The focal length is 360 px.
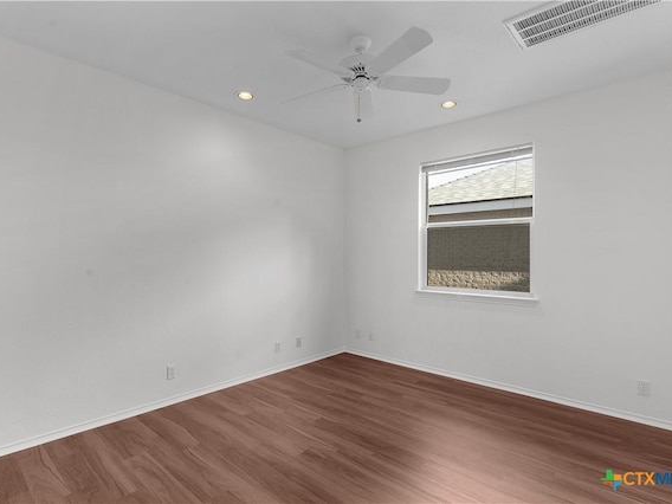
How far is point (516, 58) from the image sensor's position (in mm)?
2712

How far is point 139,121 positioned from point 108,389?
2.22 metres

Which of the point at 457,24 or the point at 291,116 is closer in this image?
the point at 457,24

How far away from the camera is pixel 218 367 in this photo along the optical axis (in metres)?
3.60

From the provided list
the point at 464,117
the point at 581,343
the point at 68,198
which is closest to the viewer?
the point at 68,198

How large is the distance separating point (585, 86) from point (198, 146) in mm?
3484

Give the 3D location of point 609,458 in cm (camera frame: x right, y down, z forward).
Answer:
(180, 136, 246)

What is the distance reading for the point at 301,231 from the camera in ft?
14.8

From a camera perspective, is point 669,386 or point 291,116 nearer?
point 669,386

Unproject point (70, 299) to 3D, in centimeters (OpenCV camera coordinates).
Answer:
(-199, 36, 266)

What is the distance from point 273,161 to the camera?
13.7ft

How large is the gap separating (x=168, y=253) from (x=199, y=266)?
32 cm

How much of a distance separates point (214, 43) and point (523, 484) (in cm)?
339

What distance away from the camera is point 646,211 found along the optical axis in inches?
119

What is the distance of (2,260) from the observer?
237cm

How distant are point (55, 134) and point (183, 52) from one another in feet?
3.65

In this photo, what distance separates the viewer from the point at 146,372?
121 inches

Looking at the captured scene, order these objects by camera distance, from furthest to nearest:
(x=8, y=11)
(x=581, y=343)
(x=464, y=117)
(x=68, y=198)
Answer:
(x=464, y=117) → (x=581, y=343) → (x=68, y=198) → (x=8, y=11)

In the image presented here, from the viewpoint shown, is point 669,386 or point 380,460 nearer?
point 380,460

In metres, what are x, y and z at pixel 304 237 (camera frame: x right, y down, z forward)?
(-0.40, -0.18, 4.55)

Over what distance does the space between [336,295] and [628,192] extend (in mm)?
3246

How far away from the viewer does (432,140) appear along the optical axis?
422 centimetres

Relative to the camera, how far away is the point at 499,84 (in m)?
3.13
